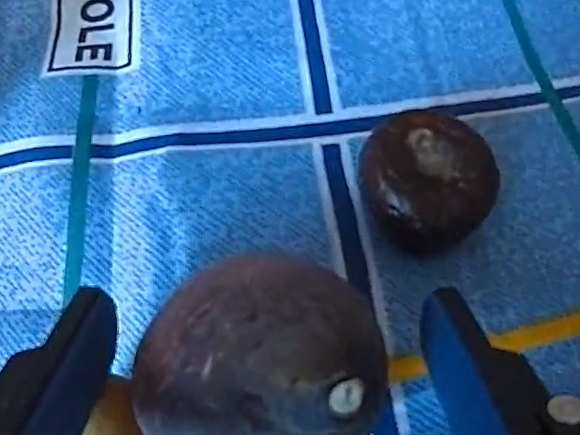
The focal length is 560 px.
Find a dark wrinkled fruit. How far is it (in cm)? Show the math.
Location: (430, 175)
Opposite edges: (385, 122), (470, 232)
Apparent size = √((470 − 385)² + (232 − 122)²) = 139 px
True size ≈ 3.5 cm
Distance = focal length × true size ÷ apparent size = 560 × 3.5 ÷ 139 = 14.1 cm
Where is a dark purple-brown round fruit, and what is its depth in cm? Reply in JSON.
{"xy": [261, 370], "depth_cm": 8.5}
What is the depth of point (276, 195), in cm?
15.9
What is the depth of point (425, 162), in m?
0.136
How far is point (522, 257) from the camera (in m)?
0.138
